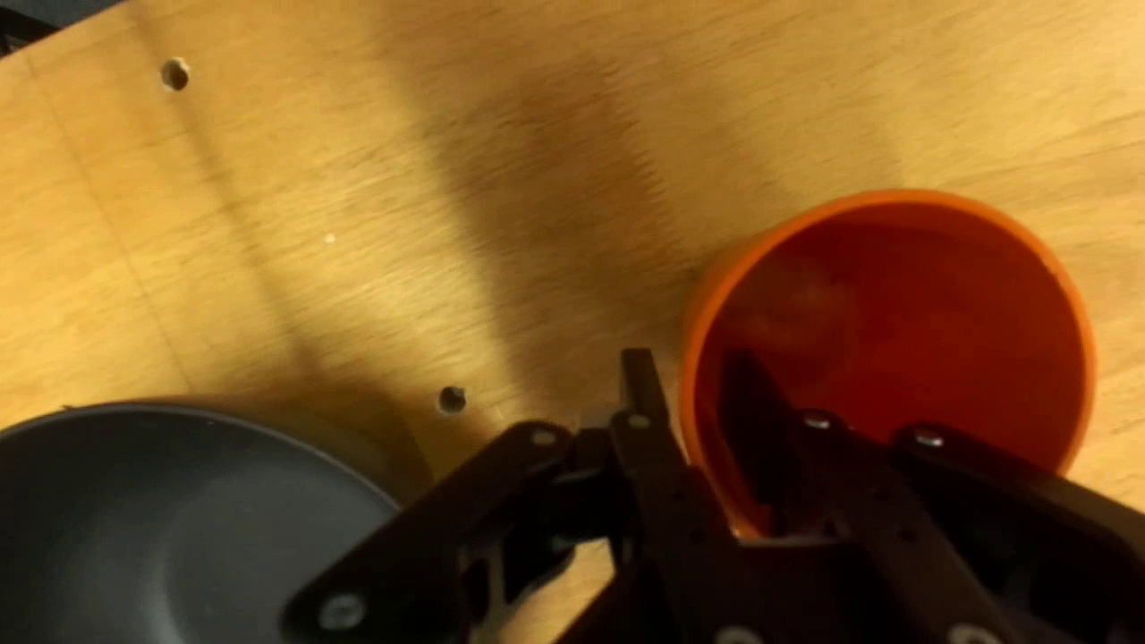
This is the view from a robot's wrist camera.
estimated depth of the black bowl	8 inches
